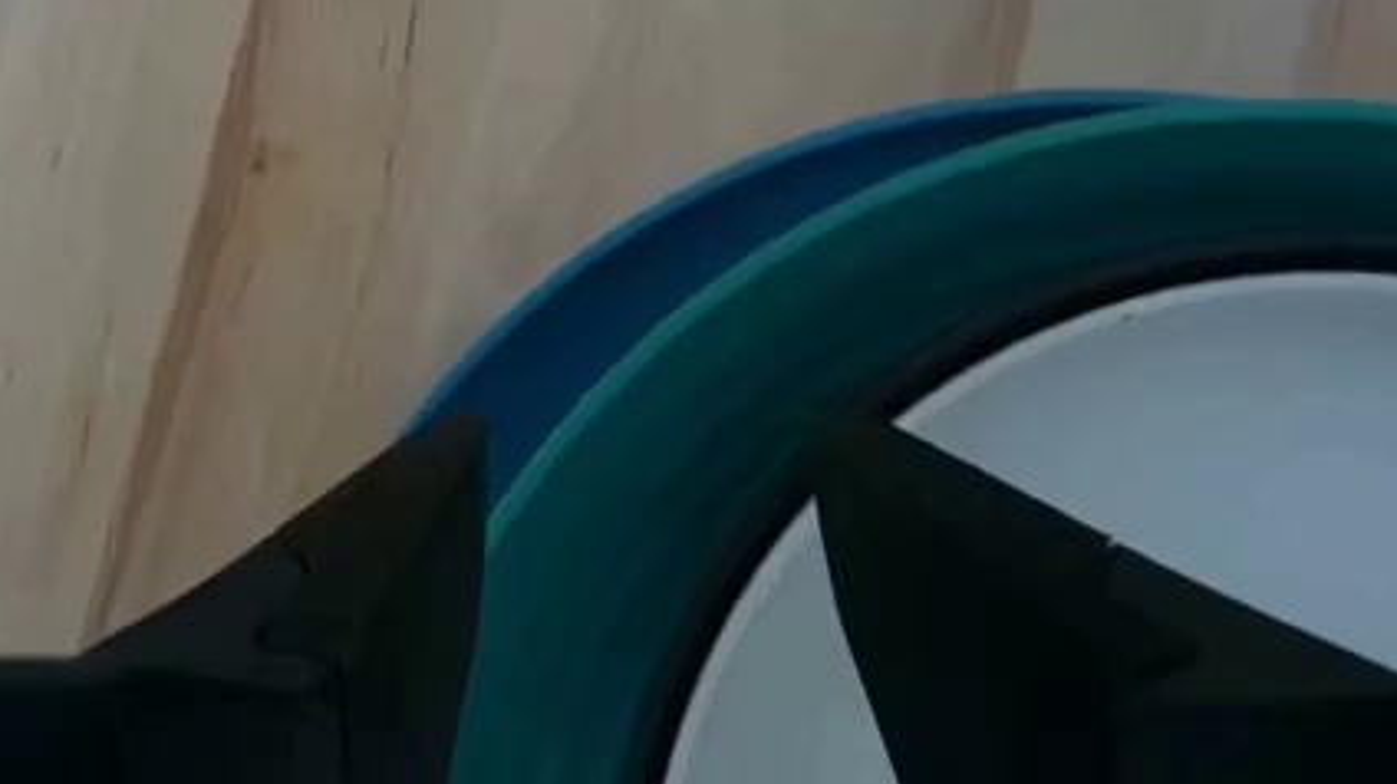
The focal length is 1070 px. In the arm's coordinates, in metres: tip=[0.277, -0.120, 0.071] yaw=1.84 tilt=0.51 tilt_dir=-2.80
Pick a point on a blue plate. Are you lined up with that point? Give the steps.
Blue plate: pixel (611, 291)
Spot straight below the gripper: (657, 461)
Gap right in the image ≈ -0.007 m
Gap up in the image ≈ 0.027 m
Image right, in the arm's axes = (cos(yaw), sin(yaw)) = (cos(1.84), sin(1.84)) = (-0.266, 0.964)
Image up, in the arm's axes = (-sin(yaw), cos(yaw)) = (-0.964, -0.266)
Move = gap right · image right + gap up · image up = -0.007 · (-0.266, 0.964) + 0.027 · (-0.964, -0.266) = (-0.024, -0.014) m
New position = tip + move = (0.277, -0.120) + (-0.024, -0.014) = (0.253, -0.134) m
Distance to move = √((-0.024)² + (-0.014)²) = 0.028 m
Lined up (within 0.02 m)? 0.028 ≥ 0.02, so no
